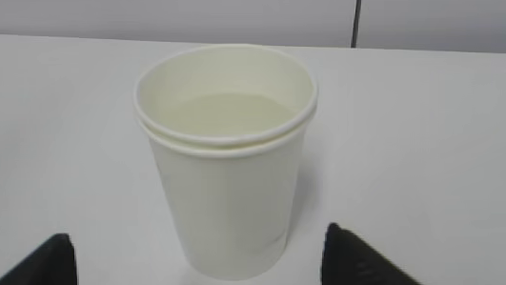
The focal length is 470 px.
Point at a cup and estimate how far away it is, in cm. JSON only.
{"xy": [225, 170], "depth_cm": 16.3}
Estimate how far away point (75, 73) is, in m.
0.403
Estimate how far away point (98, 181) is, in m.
0.285
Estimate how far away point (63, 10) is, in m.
0.464
